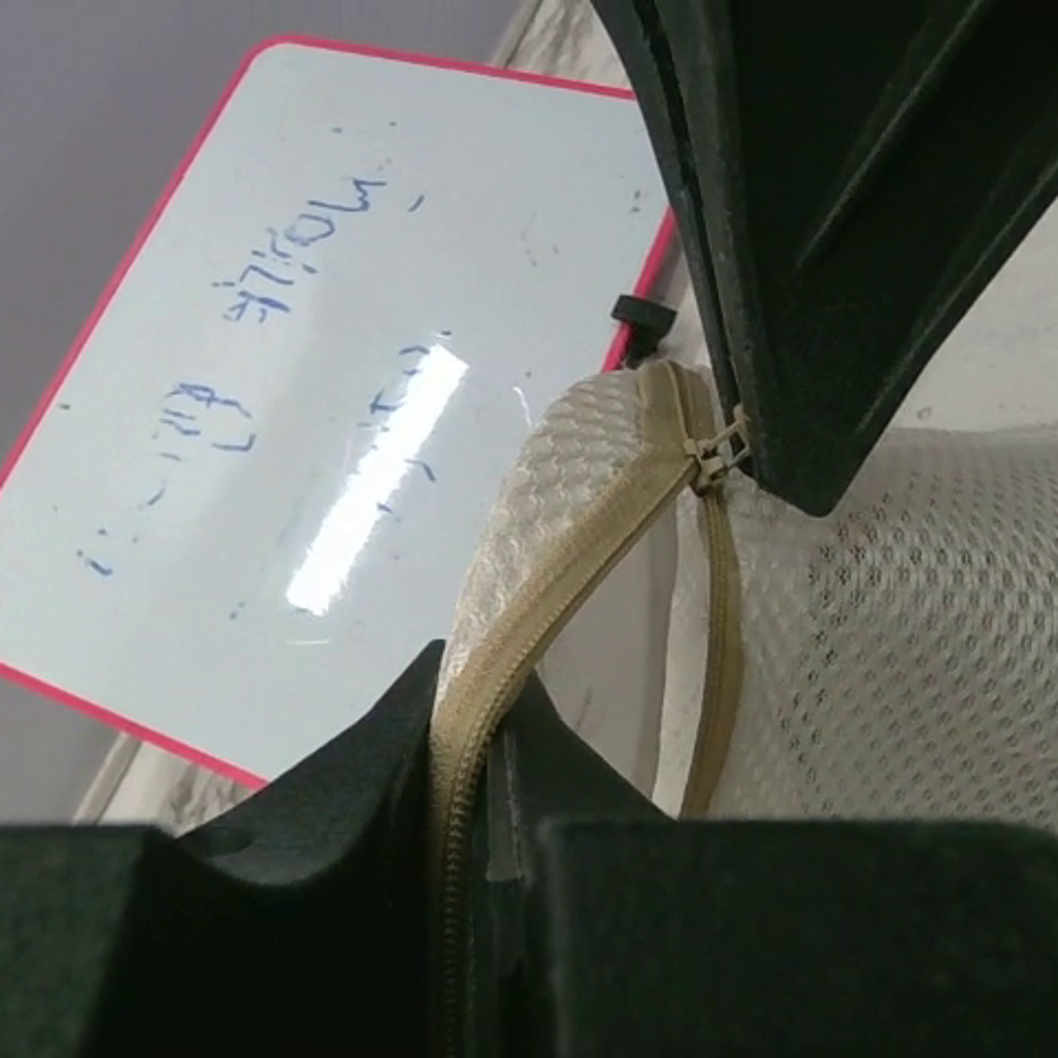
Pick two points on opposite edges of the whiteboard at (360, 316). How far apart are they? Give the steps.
Actual size ≈ 41.4 cm
Edge pixels: (122, 727), (501, 73)
Apparent size = √((501 - 122)² + (727 - 73)²) = 756 px
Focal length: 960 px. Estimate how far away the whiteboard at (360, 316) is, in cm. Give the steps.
Distance = focal length · actual size / apparent size = 960 · 41.4 / 756 = 52.6 cm
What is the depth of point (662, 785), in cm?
17.5
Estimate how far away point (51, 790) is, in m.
0.661
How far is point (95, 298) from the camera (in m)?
0.612
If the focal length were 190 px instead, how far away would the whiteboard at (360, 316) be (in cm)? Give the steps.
Distance = focal length · actual size / apparent size = 190 · 41.4 / 756 = 10.4 cm
